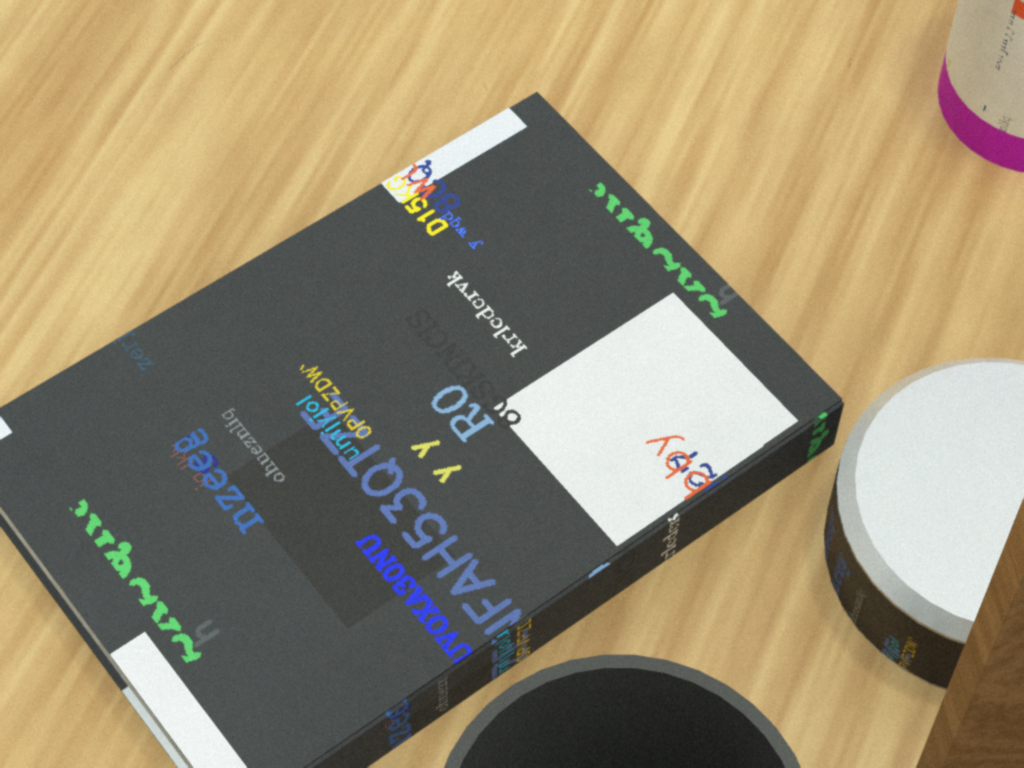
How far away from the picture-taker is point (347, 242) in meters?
0.62

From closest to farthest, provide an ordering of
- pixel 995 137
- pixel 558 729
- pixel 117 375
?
pixel 558 729, pixel 117 375, pixel 995 137

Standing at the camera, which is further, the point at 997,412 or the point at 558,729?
the point at 997,412

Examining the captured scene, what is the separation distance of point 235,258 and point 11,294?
6.3cm

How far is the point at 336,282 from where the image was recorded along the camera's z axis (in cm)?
61.5

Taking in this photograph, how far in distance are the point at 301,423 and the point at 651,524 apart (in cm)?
9.5

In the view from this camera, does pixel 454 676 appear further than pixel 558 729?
Yes

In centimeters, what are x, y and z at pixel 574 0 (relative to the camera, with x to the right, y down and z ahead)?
(1.9, -11.8, 70.0)

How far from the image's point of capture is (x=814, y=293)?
0.64 meters

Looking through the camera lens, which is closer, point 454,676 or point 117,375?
point 454,676

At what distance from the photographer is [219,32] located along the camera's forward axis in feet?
2.27

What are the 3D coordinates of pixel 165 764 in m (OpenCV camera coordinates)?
(-0.086, 0.094, 0.563)

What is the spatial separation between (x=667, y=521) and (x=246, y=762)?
12.2cm

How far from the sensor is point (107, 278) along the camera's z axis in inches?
25.28

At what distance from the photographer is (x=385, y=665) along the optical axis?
1.818 ft

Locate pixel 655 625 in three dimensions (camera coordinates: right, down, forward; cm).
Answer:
(3.7, 6.2, 58.5)

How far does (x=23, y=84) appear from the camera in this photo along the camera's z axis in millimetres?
680

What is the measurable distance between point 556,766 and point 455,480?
11.0 centimetres

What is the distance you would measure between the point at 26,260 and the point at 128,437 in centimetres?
8.4

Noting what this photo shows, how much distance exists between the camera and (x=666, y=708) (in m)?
0.47

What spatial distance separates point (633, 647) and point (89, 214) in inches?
8.06

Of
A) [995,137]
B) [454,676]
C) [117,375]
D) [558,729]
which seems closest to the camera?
[558,729]

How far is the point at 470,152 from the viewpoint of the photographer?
0.64 metres
